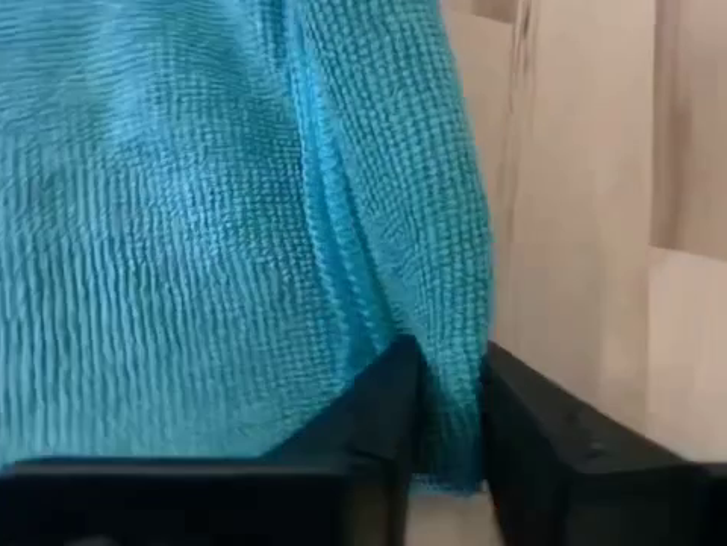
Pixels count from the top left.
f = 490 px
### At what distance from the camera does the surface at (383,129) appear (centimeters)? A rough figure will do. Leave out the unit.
10

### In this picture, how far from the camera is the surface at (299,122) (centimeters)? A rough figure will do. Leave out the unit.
11

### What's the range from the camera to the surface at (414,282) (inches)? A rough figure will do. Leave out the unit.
4

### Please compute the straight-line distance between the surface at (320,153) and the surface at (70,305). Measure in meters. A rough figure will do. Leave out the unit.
0.06

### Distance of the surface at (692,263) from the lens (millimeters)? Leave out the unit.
126

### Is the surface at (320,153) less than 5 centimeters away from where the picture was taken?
Nope.

